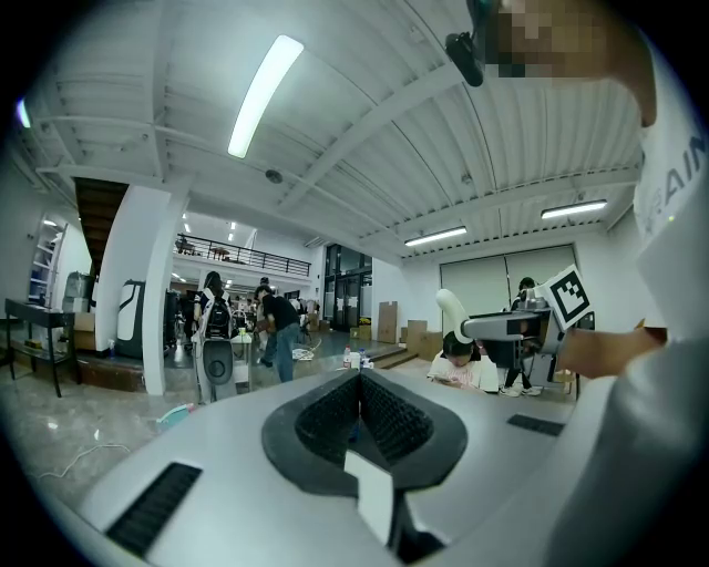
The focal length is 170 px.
[request] How far off is point (342, 156) from whoever took this picture in meters? Roughly is fine. Answer in JSON.
[reply] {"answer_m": 1.4}
[request] Say the depth of point (419, 348). In meters, please. Roughly is fine. Answer in JSON.
[reply] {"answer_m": 4.2}
[request] Judging by depth only, is point (359, 250) nearer to the viewer than point (459, 199)? Answer in JSON.
[reply] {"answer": false}
[request] Distance of point (306, 358) from the lens in meters? Roughly is fine. Answer in JSON.
[reply] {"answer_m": 2.2}
[request] the depth at point (237, 205) in meters? Roughly is fine. Answer in JSON.
[reply] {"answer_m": 2.0}
[request] does point (485, 382) exceed 1.9 meters in distance from the camera
Answer in JSON.
[reply] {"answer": false}
